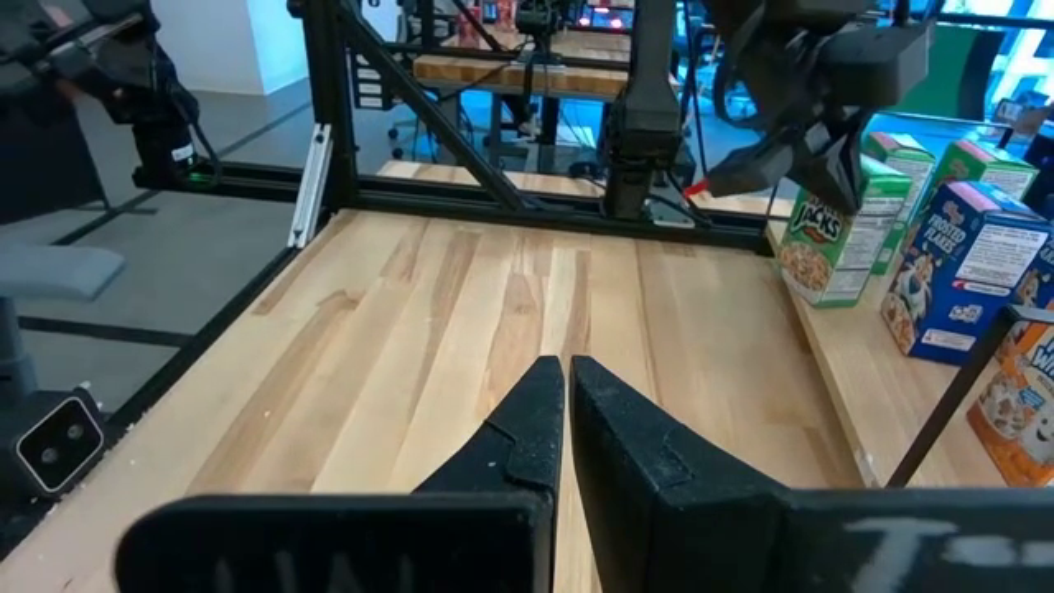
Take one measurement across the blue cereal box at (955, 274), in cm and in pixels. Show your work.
True size ≈ 12.9 cm
Opposite edges: (908, 353), (1005, 194)
Size in the image = √((1005 - 908)² + (353 - 194)²) = 186 px
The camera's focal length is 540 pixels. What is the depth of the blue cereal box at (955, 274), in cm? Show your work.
Distance from the camera = focal length × true size / size in the image = 540 × 12.9 / 186 = 37.5 cm
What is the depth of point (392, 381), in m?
0.426
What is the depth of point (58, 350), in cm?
162.2
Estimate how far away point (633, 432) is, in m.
0.073
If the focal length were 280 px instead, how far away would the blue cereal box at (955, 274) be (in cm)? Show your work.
Distance from the camera = focal length × true size / size in the image = 280 × 12.9 / 186 = 19.4 cm
